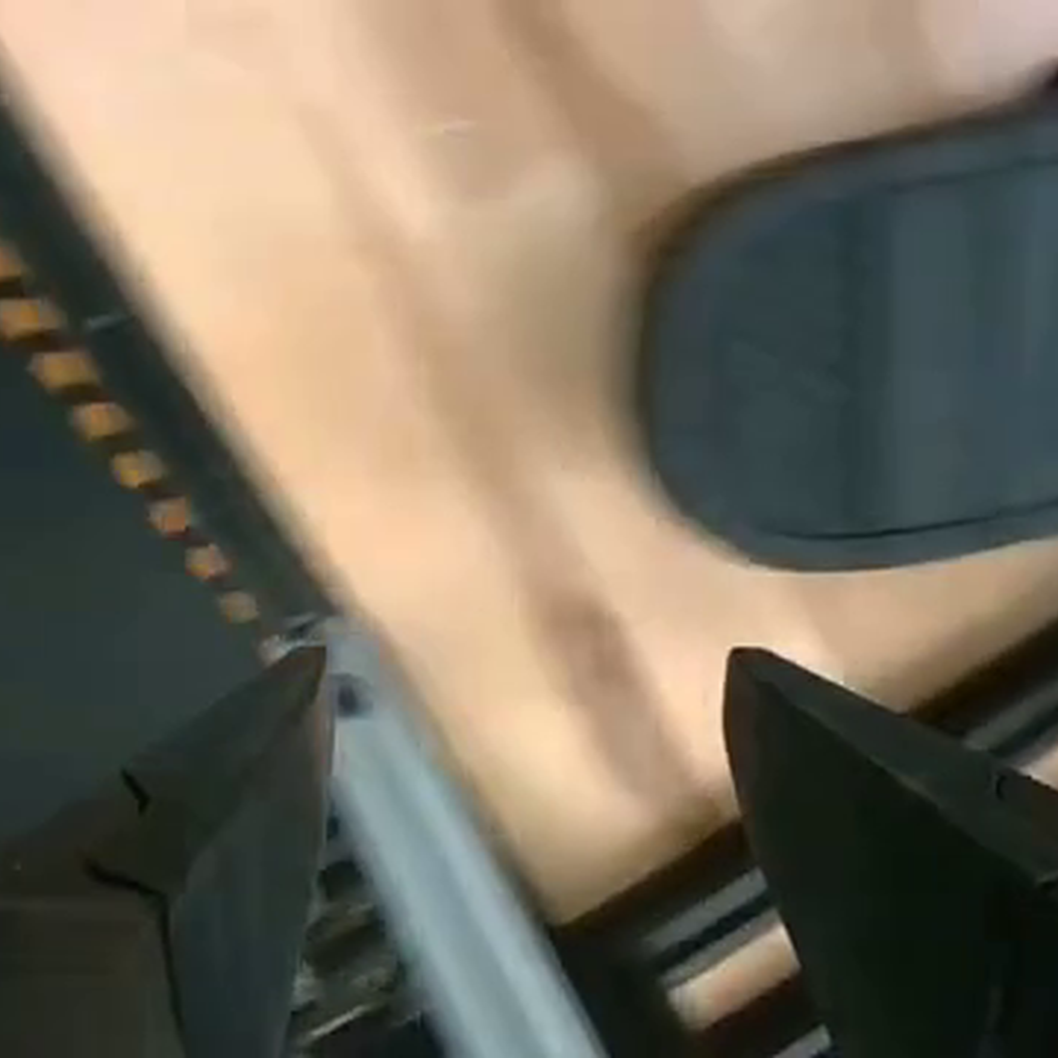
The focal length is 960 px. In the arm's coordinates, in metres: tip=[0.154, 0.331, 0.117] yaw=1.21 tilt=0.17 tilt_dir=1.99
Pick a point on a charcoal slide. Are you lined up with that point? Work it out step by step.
Charcoal slide: pixel (1056, 324)
Spot straight below the gripper: (448, 484)
Offset right in the image ≈ 0.107 m
Offset up in the image ≈ 0.038 m
Image right, in the arm's axes = (cos(yaw), sin(yaw)) = (cos(1.21), sin(1.21)) = (0.353, 0.936)
Image up, in the arm's axes = (-sin(yaw), cos(yaw)) = (-0.936, 0.353)
Move = offset right · image right + offset up · image up = 0.107 · (0.353, 0.936) + 0.038 · (-0.936, 0.353) = (0.002, 0.114) m
New position = tip + move = (0.154, 0.331) + (0.002, 0.114) = (0.156, 0.445) m
Length of the move = √(0.002² + 0.114²) = 0.114 m
Lined up (within 0.02 m)? 0.114 ≥ 0.02, so no
